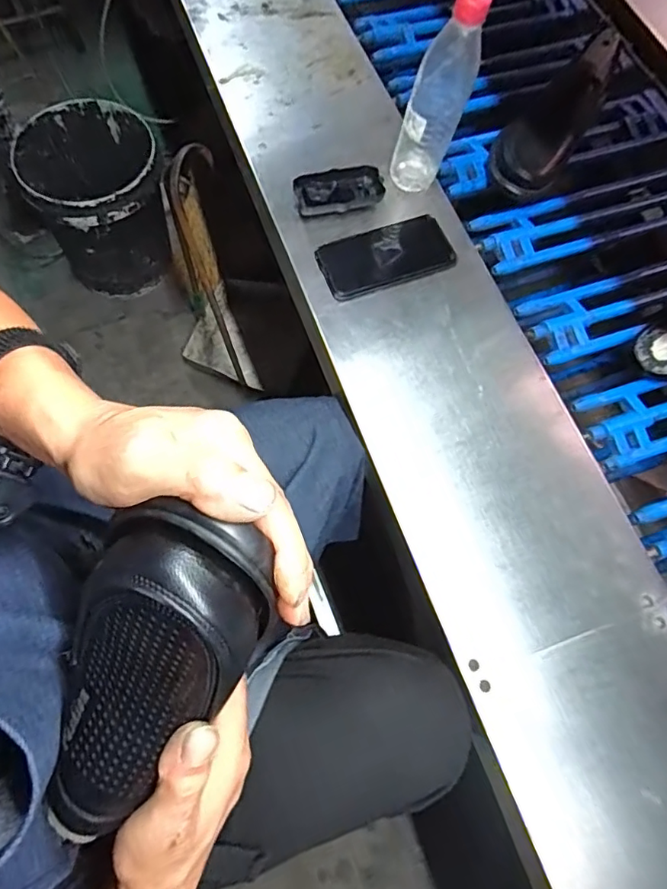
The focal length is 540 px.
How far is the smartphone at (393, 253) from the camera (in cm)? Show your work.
Edges: (323, 276), (446, 238)
True size across the line of sight ≈ 15.8 cm
Size in the image = √((446 − 323)² + (276 − 238)²) = 129 px
Distance from the camera = focal length × true size ÷ size in the image = 540 × 15.8 ÷ 129 = 66.1 cm
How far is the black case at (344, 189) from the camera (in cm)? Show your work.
Edges: (295, 198), (384, 182)
True size across the line of sight ≈ 11.5 cm
Size in the image = √((384 − 295)² + (198 − 182)²) = 90 px
Distance from the camera = focal length × true size ÷ size in the image = 540 × 11.5 ÷ 90 = 69.0 cm
